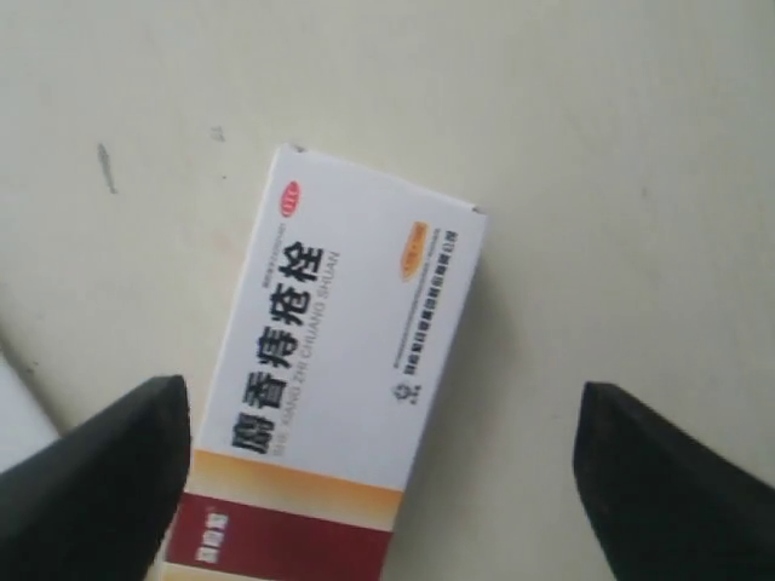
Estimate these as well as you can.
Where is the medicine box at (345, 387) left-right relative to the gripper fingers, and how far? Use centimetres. Maybe 1.2 centimeters left.
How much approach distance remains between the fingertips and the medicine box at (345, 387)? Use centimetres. Approx. 3.4 centimeters.
